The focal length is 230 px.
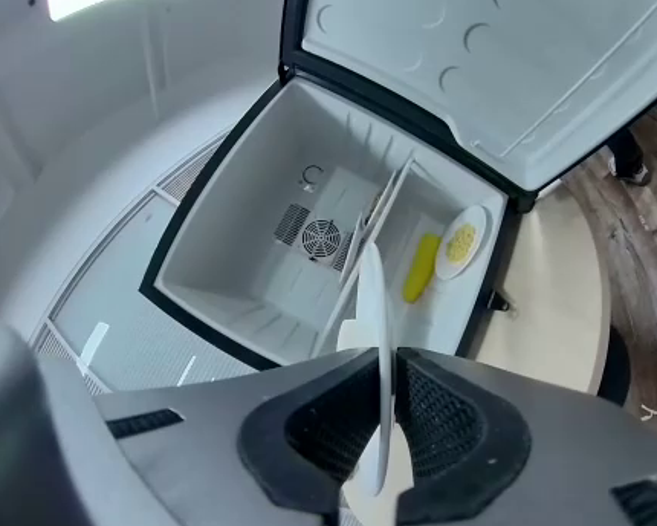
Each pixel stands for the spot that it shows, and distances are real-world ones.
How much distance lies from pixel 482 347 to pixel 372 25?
468mm

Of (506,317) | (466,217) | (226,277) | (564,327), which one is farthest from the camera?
(226,277)

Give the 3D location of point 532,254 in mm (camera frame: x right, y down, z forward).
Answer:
(296, -6, 254)

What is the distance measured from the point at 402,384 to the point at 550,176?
0.965 ft

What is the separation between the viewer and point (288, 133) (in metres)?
0.405

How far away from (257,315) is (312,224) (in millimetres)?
220

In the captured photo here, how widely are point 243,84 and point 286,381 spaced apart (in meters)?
3.081

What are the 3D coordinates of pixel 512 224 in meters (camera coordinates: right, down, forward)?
(0.303, -0.061, 0.301)

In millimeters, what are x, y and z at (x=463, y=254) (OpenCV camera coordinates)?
(229, -11, 348)

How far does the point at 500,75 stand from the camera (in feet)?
0.523

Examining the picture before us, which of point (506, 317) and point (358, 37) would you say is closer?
point (358, 37)

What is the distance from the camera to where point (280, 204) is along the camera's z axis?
20.20 inches

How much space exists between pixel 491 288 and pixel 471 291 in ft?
0.113

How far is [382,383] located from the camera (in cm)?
9.8

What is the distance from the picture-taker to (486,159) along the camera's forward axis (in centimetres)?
21.7

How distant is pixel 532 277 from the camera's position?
24.1 centimetres

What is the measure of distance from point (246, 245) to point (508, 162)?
48.5 cm

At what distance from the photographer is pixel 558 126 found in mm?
150

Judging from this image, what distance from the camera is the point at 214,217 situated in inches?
13.91

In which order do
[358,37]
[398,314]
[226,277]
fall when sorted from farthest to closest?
1. [398,314]
2. [226,277]
3. [358,37]

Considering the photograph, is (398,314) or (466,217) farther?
(398,314)

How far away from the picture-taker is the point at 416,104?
9.82 inches

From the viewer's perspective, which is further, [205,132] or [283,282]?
[205,132]
